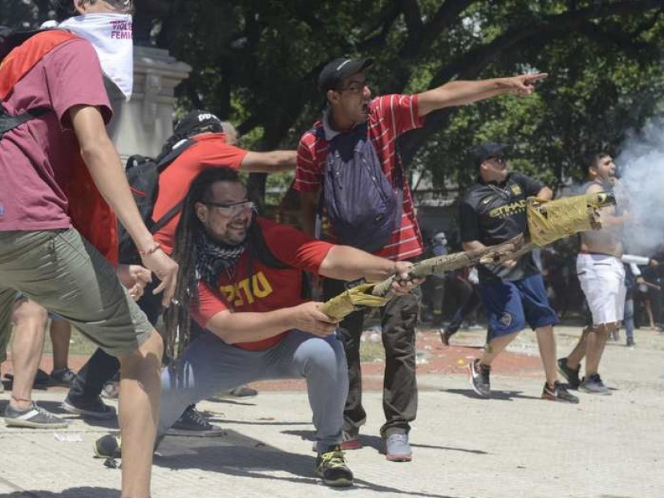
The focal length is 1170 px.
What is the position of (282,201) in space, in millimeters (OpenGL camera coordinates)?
(-270, 259, -6389)

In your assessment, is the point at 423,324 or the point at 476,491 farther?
the point at 423,324

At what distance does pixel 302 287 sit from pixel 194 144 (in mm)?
1231

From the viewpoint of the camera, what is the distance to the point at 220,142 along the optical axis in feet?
19.7

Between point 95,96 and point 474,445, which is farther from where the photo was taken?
point 474,445

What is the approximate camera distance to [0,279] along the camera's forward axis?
3829mm

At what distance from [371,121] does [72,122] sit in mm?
2254

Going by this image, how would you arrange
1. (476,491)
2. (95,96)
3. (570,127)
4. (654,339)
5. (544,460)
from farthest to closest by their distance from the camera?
(570,127), (654,339), (544,460), (476,491), (95,96)

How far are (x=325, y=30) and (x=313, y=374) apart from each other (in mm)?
16349

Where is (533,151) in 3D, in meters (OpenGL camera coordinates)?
(5.67, 2.73, -33.09)

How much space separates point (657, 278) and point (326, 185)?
17.8 m

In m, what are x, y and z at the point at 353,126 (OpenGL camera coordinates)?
(0.10, 0.60, -5.70)

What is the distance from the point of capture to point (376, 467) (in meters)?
5.52

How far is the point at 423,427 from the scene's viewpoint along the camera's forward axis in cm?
688

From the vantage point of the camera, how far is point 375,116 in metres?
5.70

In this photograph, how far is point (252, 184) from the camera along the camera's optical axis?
6.45 metres

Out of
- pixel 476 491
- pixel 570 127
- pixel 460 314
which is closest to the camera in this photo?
pixel 476 491

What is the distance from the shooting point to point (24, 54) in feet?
12.7

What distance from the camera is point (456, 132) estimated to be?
3061cm

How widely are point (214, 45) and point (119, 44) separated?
14.4 m

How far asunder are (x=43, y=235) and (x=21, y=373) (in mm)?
2648

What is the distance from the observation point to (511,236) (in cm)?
836

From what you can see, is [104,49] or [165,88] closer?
[104,49]
